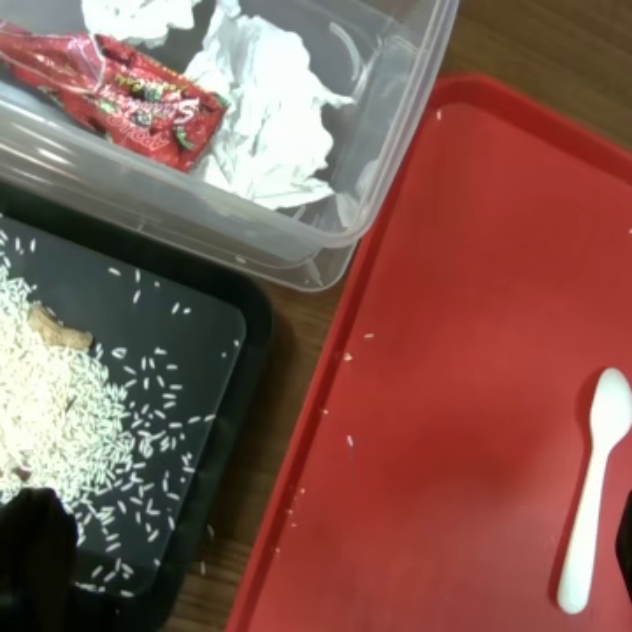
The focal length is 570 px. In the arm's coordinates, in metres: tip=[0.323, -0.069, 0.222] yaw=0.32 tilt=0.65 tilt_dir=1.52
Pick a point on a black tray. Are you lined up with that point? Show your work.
Black tray: pixel (215, 339)
Going straight down, the gripper lands at: (233, 435)
Offset right in the picture ≈ -0.011 m
Offset up in the picture ≈ 0.052 m
Picture right, in the arm's axes = (cos(yaw), sin(yaw)) = (cos(0.32), sin(0.32)) = (0.949, 0.315)
Picture up, in the arm's axes = (-sin(yaw), cos(yaw)) = (-0.315, 0.949)
Move = offset right × picture right + offset up × picture up = -0.011 × (0.949, 0.315) + 0.052 × (-0.315, 0.949) = (-0.027, 0.046) m
New position = tip + move = (0.323, -0.069) + (-0.027, 0.046) = (0.296, -0.023) m
Length of the move = √((-0.027)² + 0.046²) = 0.053 m
Lined up (within 0.02 m)? 0.053 ≥ 0.02, so no
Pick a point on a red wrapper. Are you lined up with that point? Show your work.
Red wrapper: pixel (118, 90)
Going straight down, the gripper lands at: (233, 435)
Offset right in the picture ≈ -0.068 m
Offset up in the picture ≈ 0.179 m
Picture right, in the arm's axes = (cos(yaw), sin(yaw)) = (cos(0.32), sin(0.32)) = (0.949, 0.315)
Picture up, in the arm's axes = (-sin(yaw), cos(yaw)) = (-0.315, 0.949)
Move = offset right × picture right + offset up × picture up = -0.068 × (0.949, 0.315) + 0.179 × (-0.315, 0.949) = (-0.121, 0.148) m
New position = tip + move = (0.323, -0.069) + (-0.121, 0.148) = (0.202, 0.079) m
Length of the move = √((-0.121)² + 0.148²) = 0.191 m
Lined up (within 0.02 m)? 0.191 ≥ 0.02, so no
